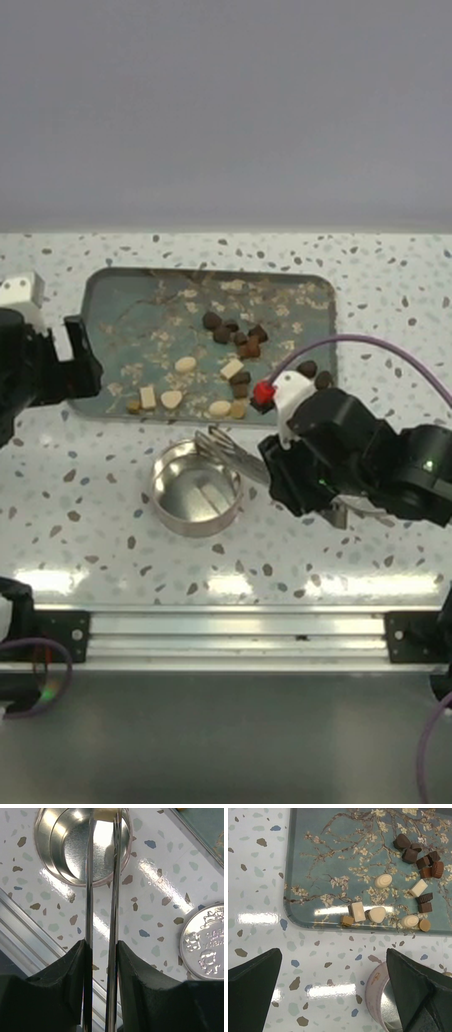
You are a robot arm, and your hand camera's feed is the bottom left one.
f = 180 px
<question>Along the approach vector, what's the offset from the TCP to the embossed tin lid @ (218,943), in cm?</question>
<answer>Roughly 8.4 cm.</answer>
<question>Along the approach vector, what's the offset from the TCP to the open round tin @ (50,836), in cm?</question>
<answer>Roughly 21.8 cm.</answer>
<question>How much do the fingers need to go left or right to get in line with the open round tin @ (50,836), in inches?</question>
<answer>3.3 in to the left or so.</answer>
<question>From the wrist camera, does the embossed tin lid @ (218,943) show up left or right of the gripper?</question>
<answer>I'm going with right.</answer>
